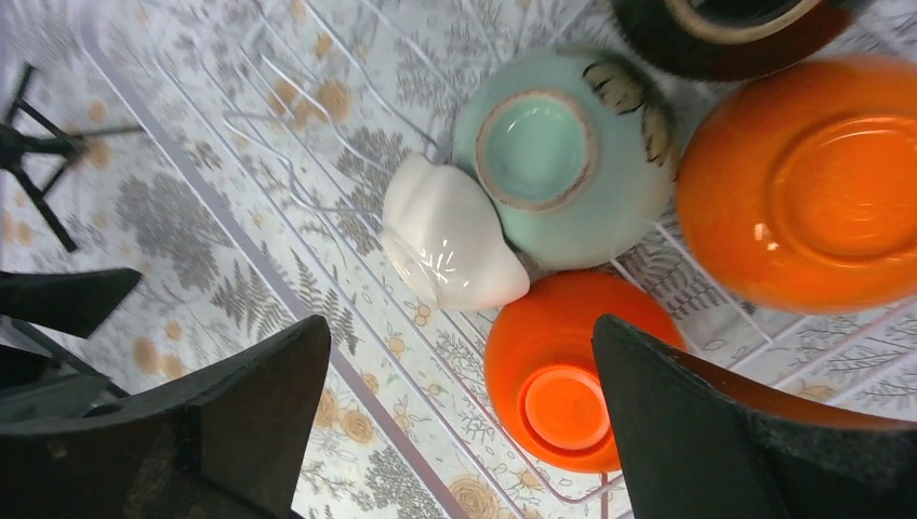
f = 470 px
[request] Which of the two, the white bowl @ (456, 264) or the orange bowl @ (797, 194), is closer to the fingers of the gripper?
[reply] the white bowl
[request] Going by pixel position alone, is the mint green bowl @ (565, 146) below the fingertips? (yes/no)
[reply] no
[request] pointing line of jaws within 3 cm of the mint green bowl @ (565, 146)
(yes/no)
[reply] no
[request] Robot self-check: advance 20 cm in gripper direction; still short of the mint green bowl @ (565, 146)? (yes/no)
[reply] no
